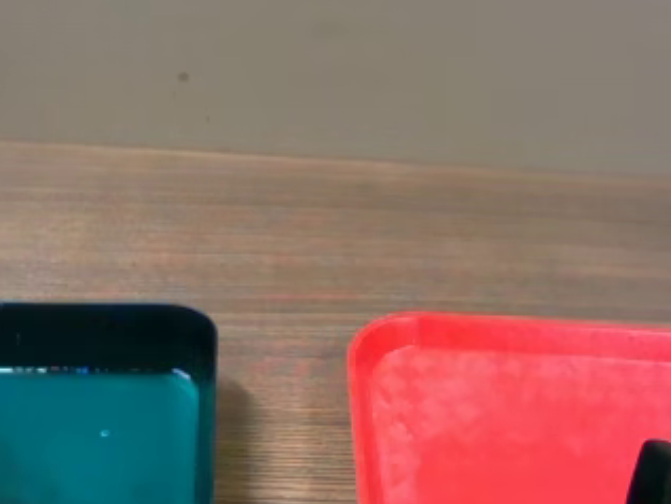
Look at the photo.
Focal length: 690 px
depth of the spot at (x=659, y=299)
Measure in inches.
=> 18.5 inches.
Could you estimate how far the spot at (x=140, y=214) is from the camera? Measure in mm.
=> 500 millimetres.
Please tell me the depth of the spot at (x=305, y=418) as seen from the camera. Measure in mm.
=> 342 millimetres.
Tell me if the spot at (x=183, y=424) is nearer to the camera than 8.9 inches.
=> No.
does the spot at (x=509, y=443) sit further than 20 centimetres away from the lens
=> Yes.
